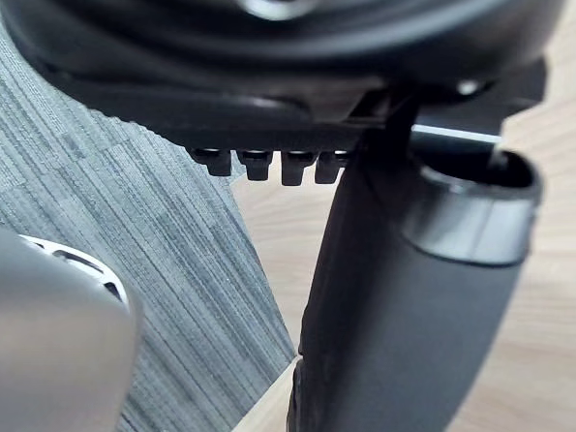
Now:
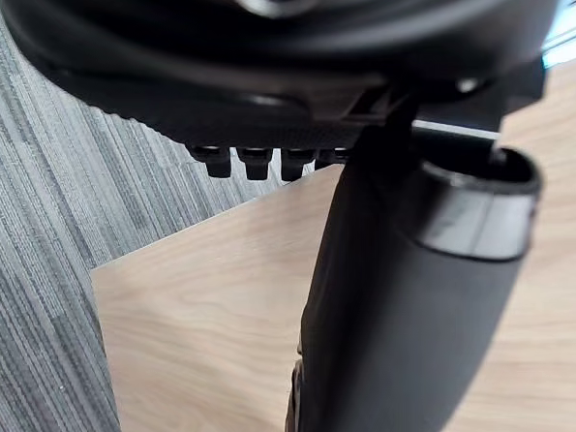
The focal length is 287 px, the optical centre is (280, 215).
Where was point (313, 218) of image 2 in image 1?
hidden
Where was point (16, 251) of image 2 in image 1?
[172, 174]
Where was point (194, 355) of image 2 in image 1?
hidden
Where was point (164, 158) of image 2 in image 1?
hidden
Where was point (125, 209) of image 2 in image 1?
hidden
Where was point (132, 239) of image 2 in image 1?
hidden
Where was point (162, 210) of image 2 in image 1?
hidden
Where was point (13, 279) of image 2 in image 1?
[175, 197]
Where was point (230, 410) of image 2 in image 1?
hidden
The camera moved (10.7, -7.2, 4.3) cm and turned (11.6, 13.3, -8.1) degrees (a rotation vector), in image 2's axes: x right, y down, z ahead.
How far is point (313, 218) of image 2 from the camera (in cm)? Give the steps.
Match in image 1: hidden, so can't triangulate
Depth by eye ≈ 18.7 cm
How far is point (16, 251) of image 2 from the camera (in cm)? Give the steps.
Match in image 1: (172, 174)
Lens distortion: small
With the camera's turn undone = (172, 174) rotated by (-11.6, -13.3, 8.1) degrees = (93, 210)
Parallax in x = 93 - 16 = 77 px
Pixels from centre = 93 - 280 = -187 px
Depth = (focal length * move right - pixels from centre * move ahead) / parallax = (287 * 10.7 - (-187) * 4.3) / 77 = (3070.9 - (-804.1)) / 77 = 3875 / 77 = 50.3 cm
